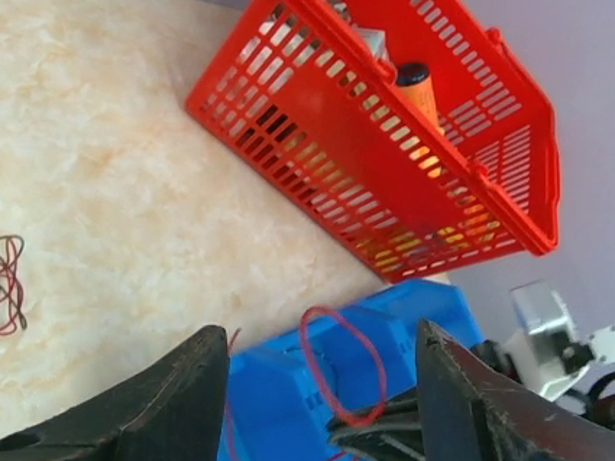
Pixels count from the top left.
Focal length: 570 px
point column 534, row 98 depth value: 32.9 inches
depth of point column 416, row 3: 31.1 inches
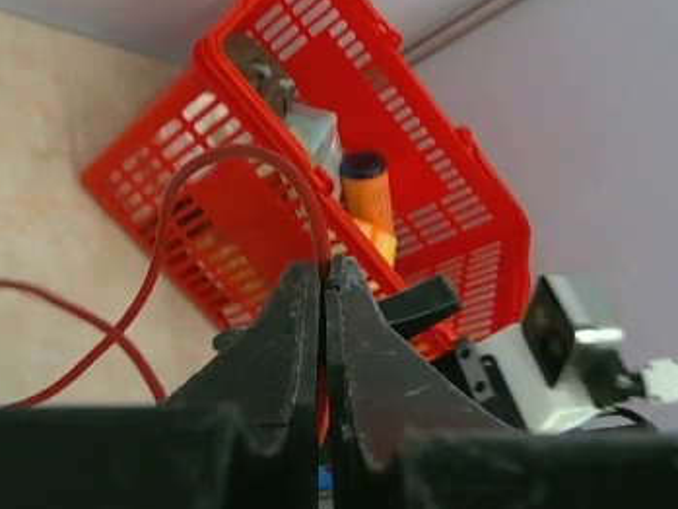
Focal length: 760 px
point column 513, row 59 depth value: 38.8 inches
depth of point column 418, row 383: 3.5 inches
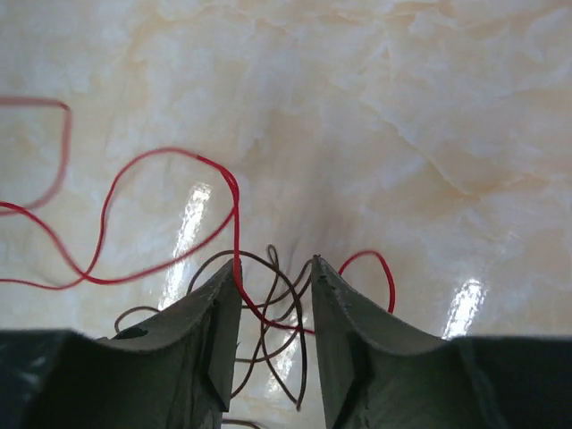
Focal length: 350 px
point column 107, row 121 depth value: 8.5 inches
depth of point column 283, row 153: 7.6 inches
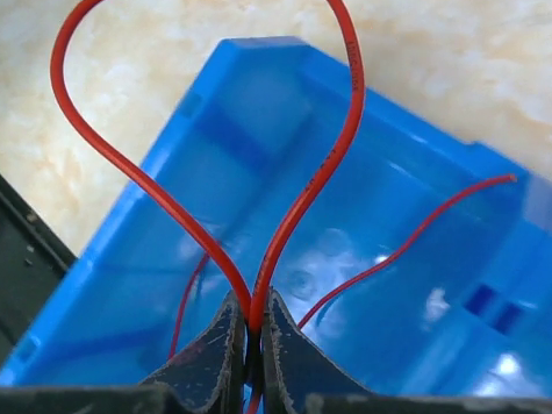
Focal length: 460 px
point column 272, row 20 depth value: 12.7 inches
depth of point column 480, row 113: 10.9 inches
